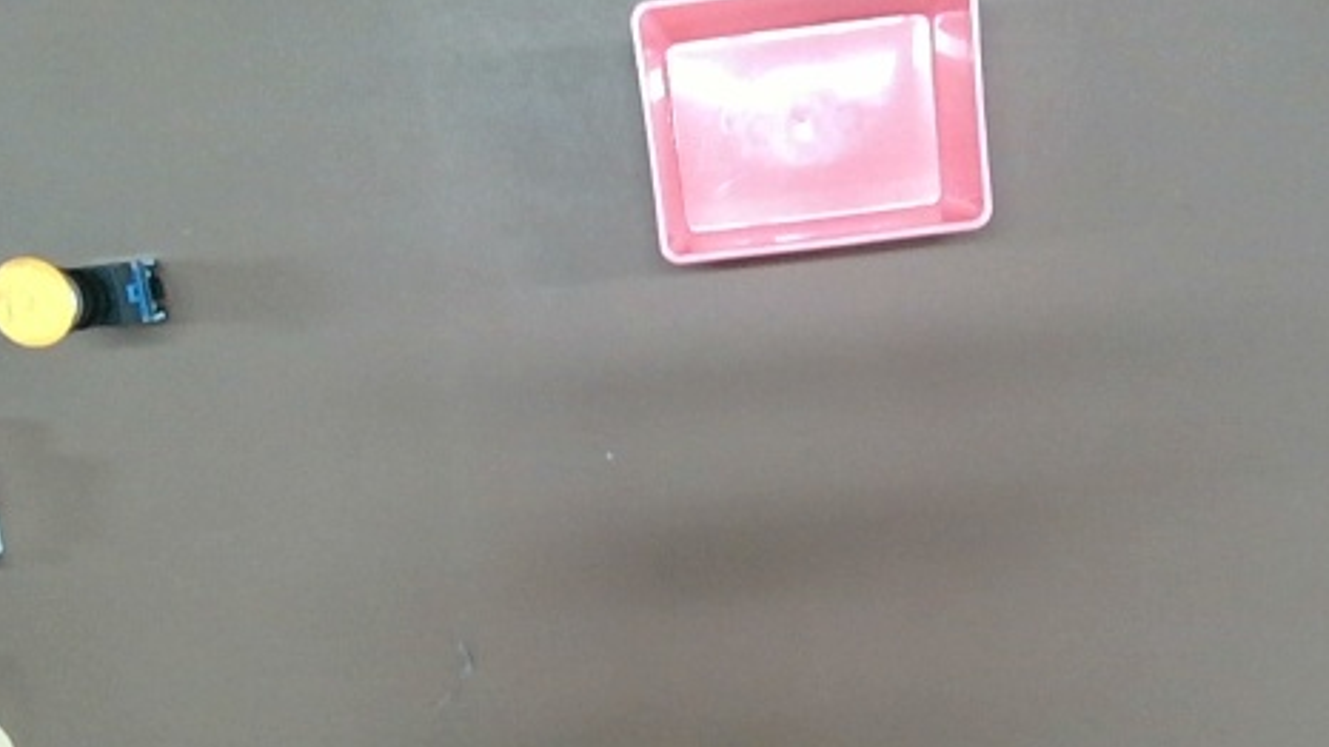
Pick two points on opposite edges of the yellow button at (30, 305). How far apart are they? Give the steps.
Physical size: about 3.7 cm
Edges: (13, 340), (50, 267)
Size in pixels = sqrt((50 - 13)^2 + (340 - 267)^2) = 82 px
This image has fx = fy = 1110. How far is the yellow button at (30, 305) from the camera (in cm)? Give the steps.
Depth = focal length * physical size / size in pixels = 1110 * 3.7 / 82 = 50.1 cm
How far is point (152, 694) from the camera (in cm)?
60.2
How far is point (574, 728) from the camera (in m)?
0.603
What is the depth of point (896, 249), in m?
0.545
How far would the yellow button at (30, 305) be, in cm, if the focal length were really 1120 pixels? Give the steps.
Depth = focal length * physical size / size in pixels = 1120 * 3.7 / 82 = 50.5 cm
